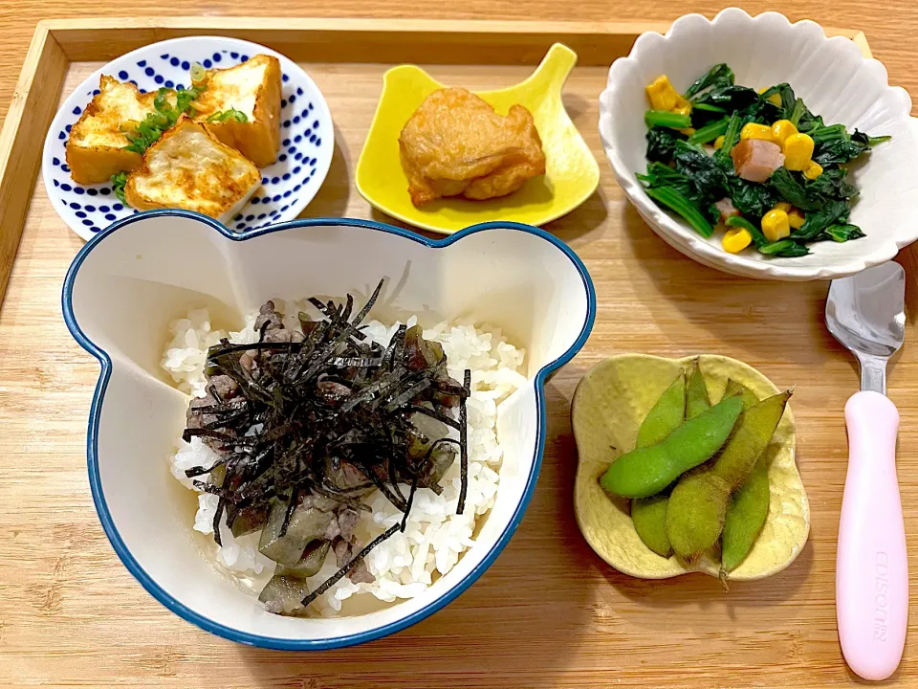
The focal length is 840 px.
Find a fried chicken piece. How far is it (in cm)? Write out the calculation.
Pixel: (468, 147)
Edges: (399, 145), (540, 149)
Span in the image = sqrt((540 - 399)**2 + (149 - 145)**2) = 141 px
Actual span ~ 4.6 cm
Distance from the camera = focal length * actual span / span in the image = 840 * 4.6 / 141 = 27.4 cm
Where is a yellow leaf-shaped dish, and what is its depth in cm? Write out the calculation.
Pixel: (463, 213)
Edges: (358, 162), (587, 146)
Span in the image = sqrt((587 - 358)**2 + (162 - 146)**2) = 230 px
Actual span ~ 7.9 cm
Distance from the camera = focal length * actual span / span in the image = 840 * 7.9 / 230 = 28.9 cm
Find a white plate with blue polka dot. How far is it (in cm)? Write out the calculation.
Pixel: (173, 74)
Edges: (44, 148), (331, 125)
Span in the image = sqrt((331 - 44)**2 + (148 - 125)**2) = 288 px
Actual span ~ 9.7 cm
Distance from the camera = focal length * actual span / span in the image = 840 * 9.7 / 288 = 28.3 cm
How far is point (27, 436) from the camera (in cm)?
24.7
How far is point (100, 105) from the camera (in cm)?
27.6
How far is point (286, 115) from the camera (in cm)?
29.4
